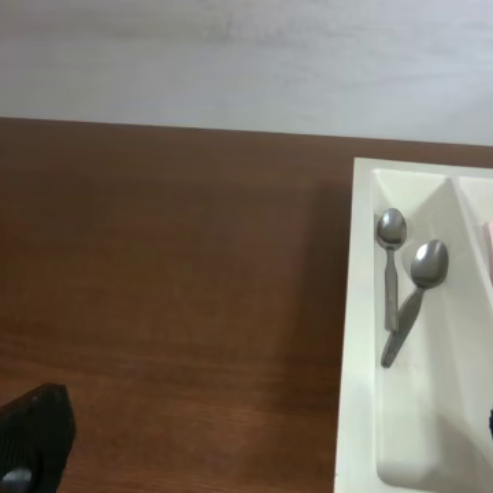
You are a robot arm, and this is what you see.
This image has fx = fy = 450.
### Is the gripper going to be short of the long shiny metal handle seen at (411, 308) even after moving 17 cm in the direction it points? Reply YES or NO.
YES

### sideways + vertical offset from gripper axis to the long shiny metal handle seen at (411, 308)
It's 9.6 cm to the right and 12.0 cm down.

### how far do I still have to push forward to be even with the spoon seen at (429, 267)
About 24.5 cm.

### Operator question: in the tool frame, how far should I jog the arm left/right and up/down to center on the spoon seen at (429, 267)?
The sideways and vertical offset from the gripper's axis to the spoon seen at (429, 267) is 11.6 cm to the right and 10.1 cm down.

